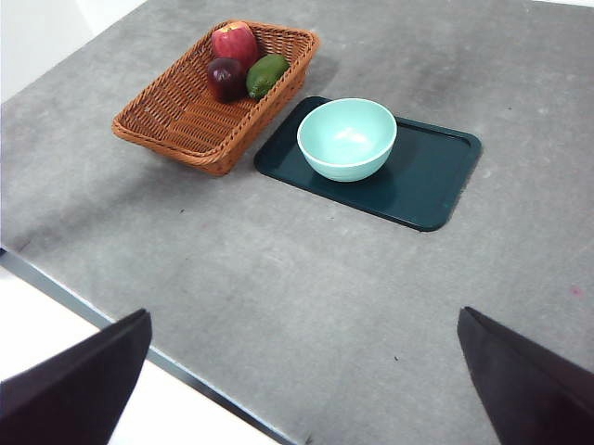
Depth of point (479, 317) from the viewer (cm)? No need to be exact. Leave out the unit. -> 11
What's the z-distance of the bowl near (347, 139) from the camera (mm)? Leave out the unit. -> 559
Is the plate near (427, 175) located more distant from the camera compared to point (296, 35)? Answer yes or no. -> No.
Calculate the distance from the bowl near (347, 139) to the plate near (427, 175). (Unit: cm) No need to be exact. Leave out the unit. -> 12
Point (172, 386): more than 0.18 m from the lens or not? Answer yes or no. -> Yes.
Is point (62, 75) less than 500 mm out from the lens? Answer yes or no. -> No.
